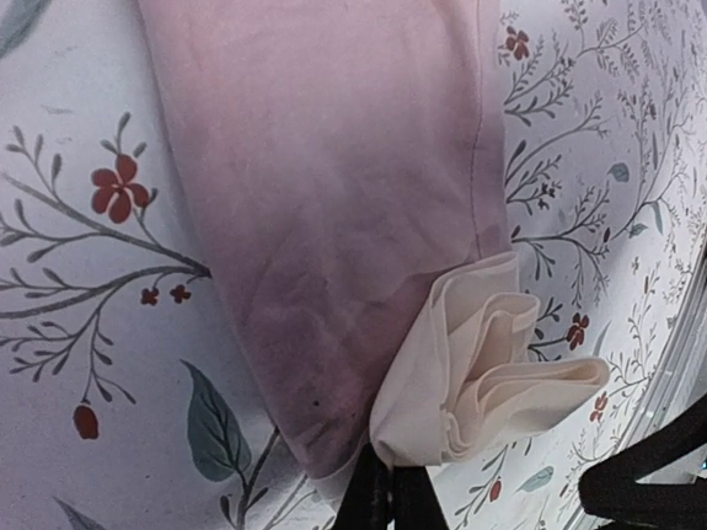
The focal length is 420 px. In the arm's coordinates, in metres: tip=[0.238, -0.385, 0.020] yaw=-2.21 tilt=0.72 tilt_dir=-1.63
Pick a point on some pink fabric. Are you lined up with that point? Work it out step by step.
Pink fabric: at (335, 119)
Where the gripper would land if lowered vertically: (354, 433)
Error right in the picture ≈ -0.009 m
Error up in the picture ≈ 0.081 m
Picture right, in the arm's axes = (cos(yaw), sin(yaw)) = (cos(-2.21), sin(-2.21)) = (-0.597, -0.803)
Picture up, in the arm's axes = (-sin(yaw), cos(yaw)) = (0.803, -0.597)
Move = error right × picture right + error up × picture up = -0.009 × (-0.597, -0.803) + 0.081 × (0.803, -0.597) = (0.070, -0.041) m
Target = tip + move = (0.238, -0.385) + (0.070, -0.041) = (0.308, -0.426) m
Distance to move = √(0.070² + (-0.041)²) = 0.081 m
Lined up (within 0.02 m)? 0.081 ≥ 0.02, so no
